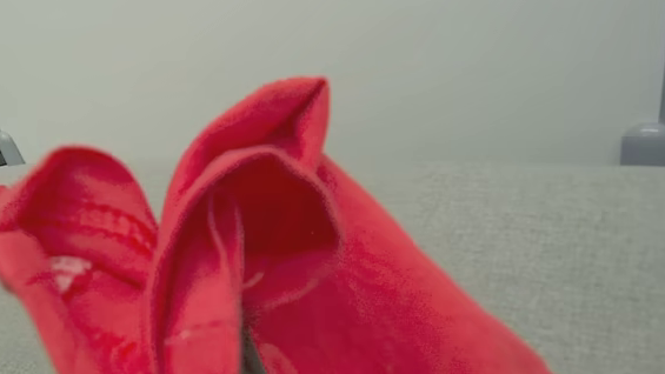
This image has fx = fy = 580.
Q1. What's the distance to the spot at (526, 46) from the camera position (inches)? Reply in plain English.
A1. About 23.1 inches.

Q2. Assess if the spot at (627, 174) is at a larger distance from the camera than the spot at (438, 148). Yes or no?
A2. no

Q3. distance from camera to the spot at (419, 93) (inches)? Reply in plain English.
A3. 25.5 inches from the camera.

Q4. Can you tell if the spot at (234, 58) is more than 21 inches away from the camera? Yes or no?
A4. yes

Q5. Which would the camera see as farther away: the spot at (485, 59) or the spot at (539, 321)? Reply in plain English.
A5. The spot at (485, 59) is further away.

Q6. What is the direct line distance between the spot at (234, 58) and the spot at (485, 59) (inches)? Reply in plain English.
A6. I'd say 11.0 inches.

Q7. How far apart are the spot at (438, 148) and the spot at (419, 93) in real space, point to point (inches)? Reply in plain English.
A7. Estimated: 2.6 inches.

